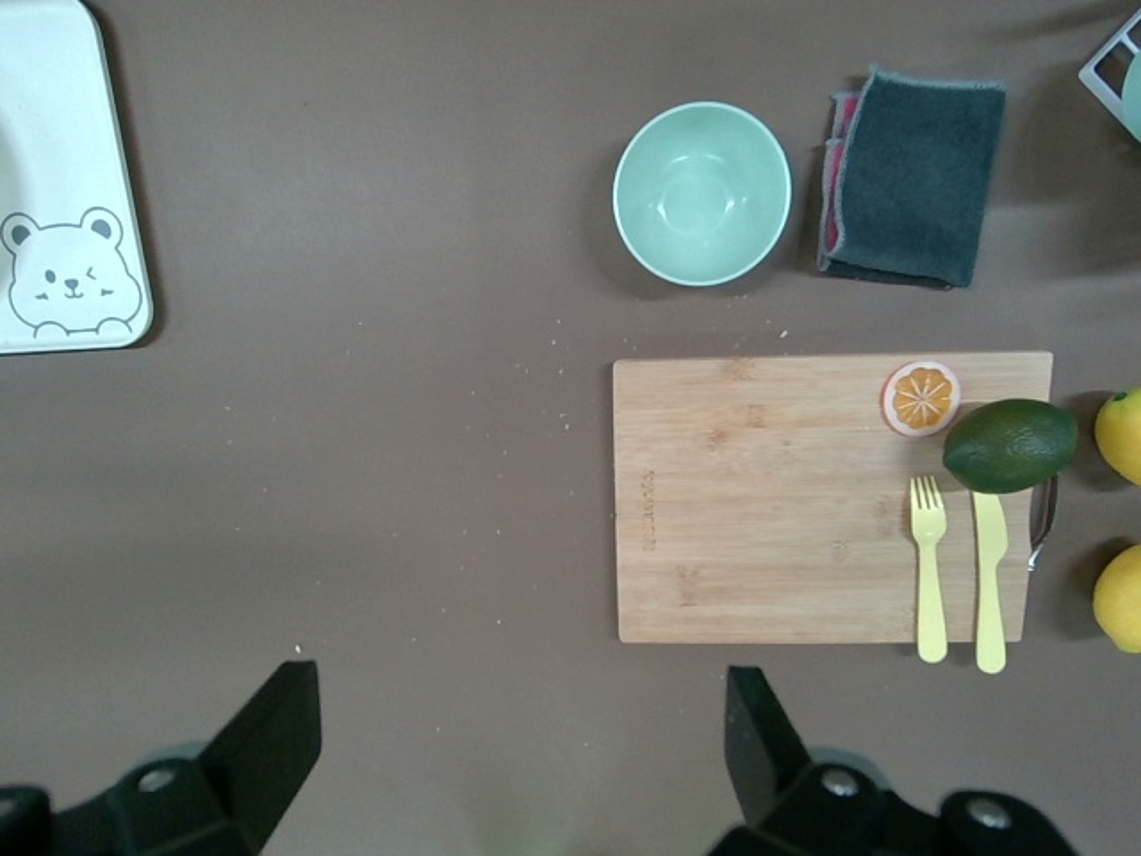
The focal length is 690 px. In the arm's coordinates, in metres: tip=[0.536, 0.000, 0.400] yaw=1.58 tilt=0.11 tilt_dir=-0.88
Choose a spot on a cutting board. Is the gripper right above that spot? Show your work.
Cutting board: at (769, 498)
Spot straight below the gripper: (598, 413)
Gap right in the image: about 0.135 m
Gap up in the image: about -0.065 m
Image right, in the arm's axes = (cos(yaw), sin(yaw)) = (cos(1.58), sin(1.58)) = (-0.009, 1.000)
Image up, in the arm's axes = (-sin(yaw), cos(yaw)) = (-1.000, -0.009)
Move = gap right * image right + gap up * image up = 0.135 * (-0.009, 1.000) + (-0.065) * (-1.000, -0.009) = (0.064, 0.136) m
Target = tip + move = (0.536, 0.000) + (0.064, 0.136) = (0.600, 0.136) m
Length of the move = sqrt(0.064^2 + 0.136^2) = 0.150 m
Lined up (within 0.02 m)? 0.150 >= 0.02, so no
